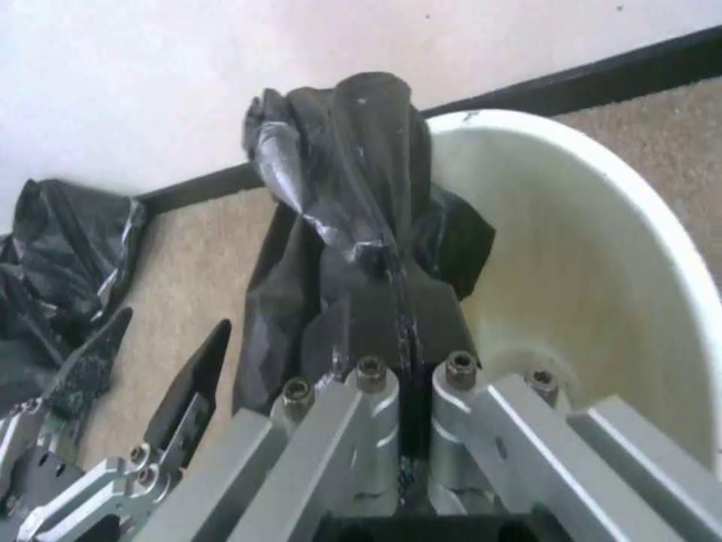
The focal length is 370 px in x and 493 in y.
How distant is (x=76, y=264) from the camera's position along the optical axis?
0.57m

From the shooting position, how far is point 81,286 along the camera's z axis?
0.58m

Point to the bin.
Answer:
[602, 286]

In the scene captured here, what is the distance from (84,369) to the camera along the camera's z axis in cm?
22.9

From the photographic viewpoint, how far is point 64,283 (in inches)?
22.49

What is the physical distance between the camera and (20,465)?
191 mm

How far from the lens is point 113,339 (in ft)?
0.80

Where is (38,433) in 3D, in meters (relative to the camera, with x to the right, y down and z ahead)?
(-0.187, 0.071, 0.208)

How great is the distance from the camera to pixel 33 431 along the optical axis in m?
0.21

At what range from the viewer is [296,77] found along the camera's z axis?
0.47 meters

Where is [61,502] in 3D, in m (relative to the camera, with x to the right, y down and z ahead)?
(-0.140, 0.081, 0.167)
